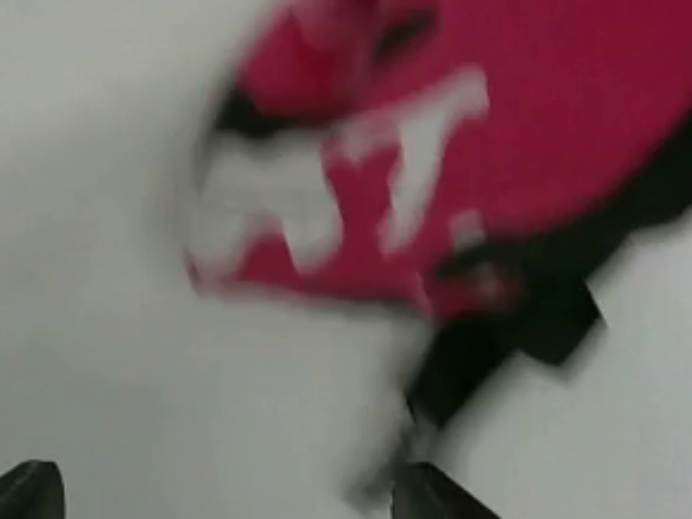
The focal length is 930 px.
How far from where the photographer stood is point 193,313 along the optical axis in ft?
0.900

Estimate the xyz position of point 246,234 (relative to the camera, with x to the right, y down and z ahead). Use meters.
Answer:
(-0.029, -0.006, 0.268)

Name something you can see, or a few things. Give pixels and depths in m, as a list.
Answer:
- camouflage trousers (564, 82): 0.251 m

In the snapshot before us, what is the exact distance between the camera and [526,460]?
0.861 ft

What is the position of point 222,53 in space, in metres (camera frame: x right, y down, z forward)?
(-0.036, -0.057, 0.270)

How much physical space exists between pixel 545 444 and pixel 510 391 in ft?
0.058

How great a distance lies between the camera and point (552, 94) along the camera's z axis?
252 mm

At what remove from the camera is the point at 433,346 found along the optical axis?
0.264 m

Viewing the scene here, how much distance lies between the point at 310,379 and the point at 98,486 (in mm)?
77

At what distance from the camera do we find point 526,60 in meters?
0.252

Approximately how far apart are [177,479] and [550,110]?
5.92 inches

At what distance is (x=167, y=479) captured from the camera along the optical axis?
27.8 cm

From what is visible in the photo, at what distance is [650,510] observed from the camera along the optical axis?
10.17 inches

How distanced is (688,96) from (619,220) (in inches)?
1.35

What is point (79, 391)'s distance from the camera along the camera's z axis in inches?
11.05
